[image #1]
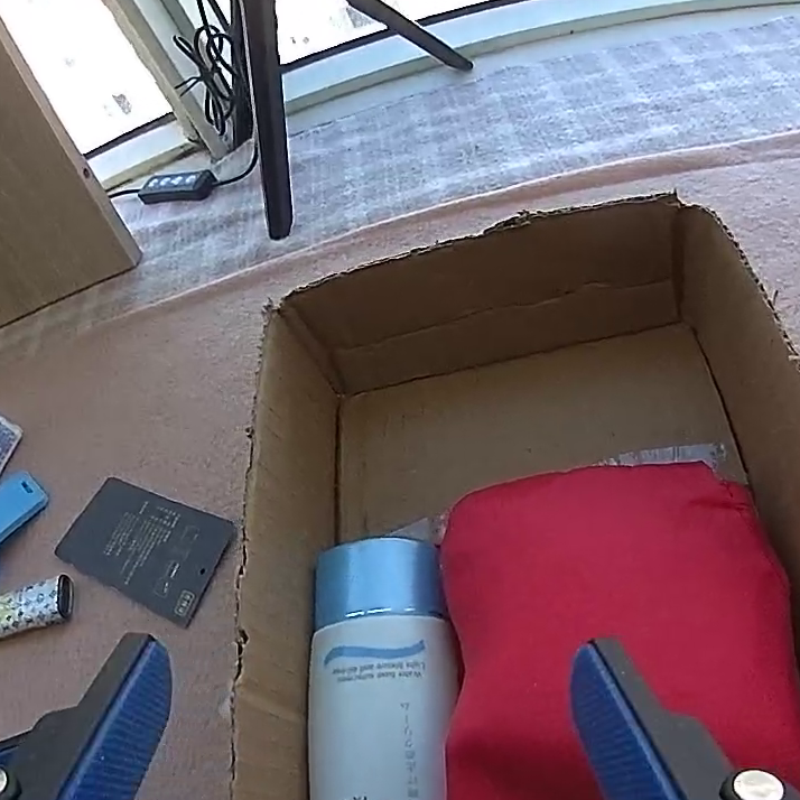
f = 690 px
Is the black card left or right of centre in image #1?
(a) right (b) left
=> (b) left
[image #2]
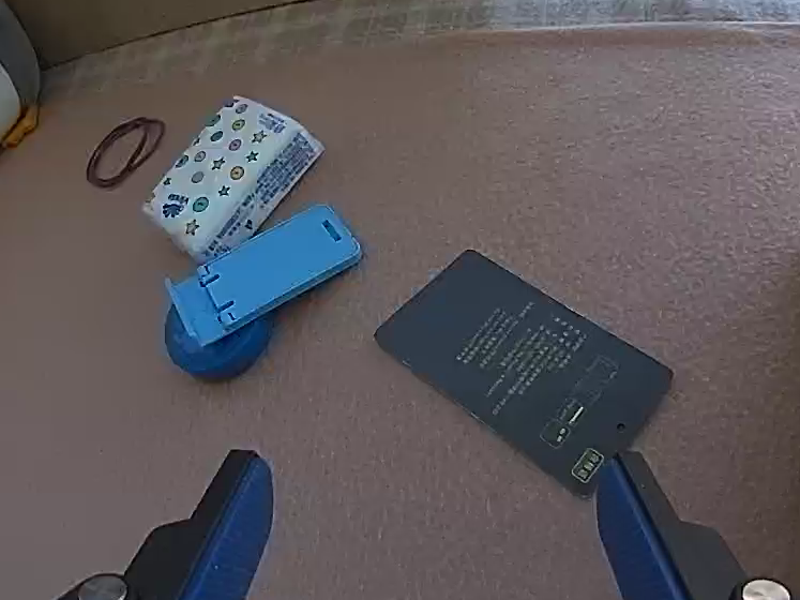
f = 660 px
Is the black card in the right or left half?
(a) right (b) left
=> (a) right
